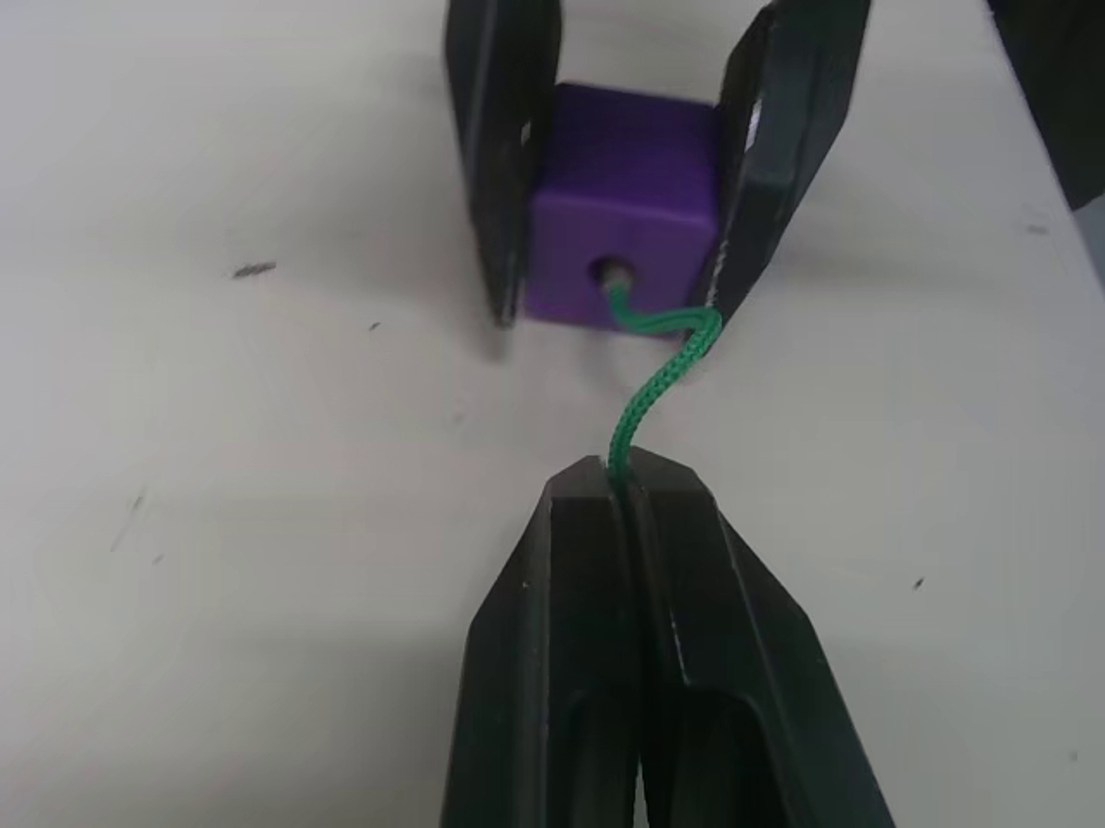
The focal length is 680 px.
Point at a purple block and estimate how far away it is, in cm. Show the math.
Location: (627, 188)
Opposite edges: (533, 198), (716, 224)
Size in pixels = sqrt((716 - 533)^2 + (224 - 198)^2) = 185 px
Physical size: about 2.6 cm
Depth = focal length * physical size / size in pixels = 680 * 2.6 / 185 = 9.6 cm
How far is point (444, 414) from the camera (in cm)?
11.3
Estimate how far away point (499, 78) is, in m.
0.09
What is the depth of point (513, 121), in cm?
9.4
